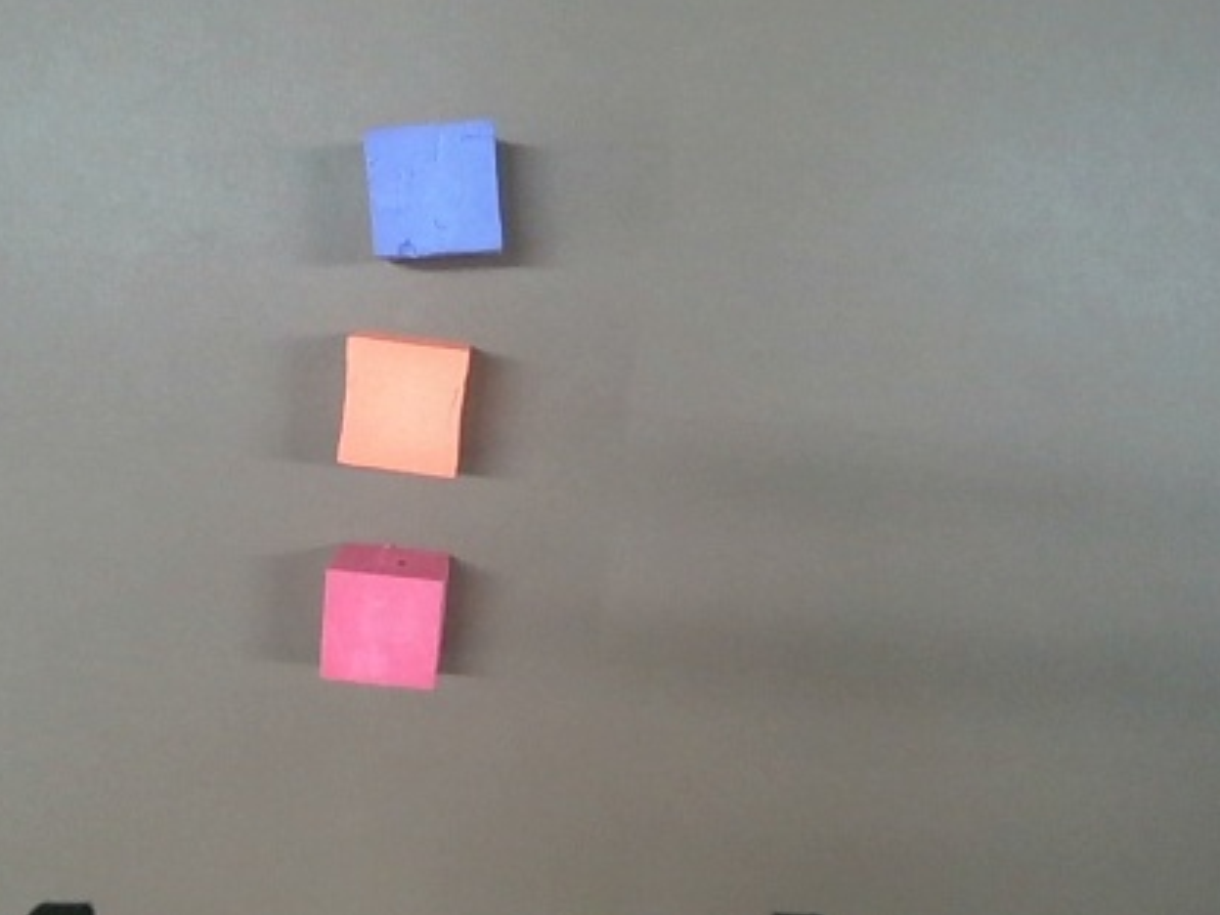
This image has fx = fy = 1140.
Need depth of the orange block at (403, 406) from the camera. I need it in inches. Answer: 22.0 in
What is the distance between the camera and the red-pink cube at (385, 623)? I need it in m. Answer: 0.584 m
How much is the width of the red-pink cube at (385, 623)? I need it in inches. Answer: 2.4 in
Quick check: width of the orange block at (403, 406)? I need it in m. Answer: 0.059 m
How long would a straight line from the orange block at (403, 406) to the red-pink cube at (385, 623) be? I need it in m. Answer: 0.111 m
